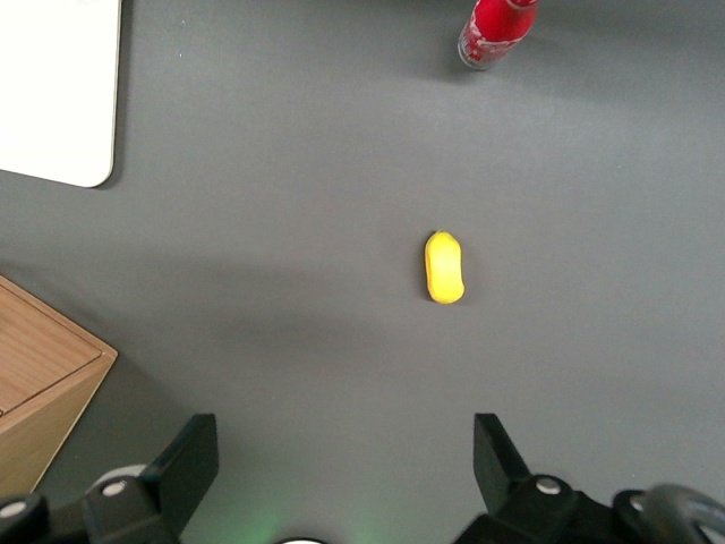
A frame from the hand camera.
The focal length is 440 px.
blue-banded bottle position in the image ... No blue-banded bottle visible
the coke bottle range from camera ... 37 cm
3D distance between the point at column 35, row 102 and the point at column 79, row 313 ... 26 cm
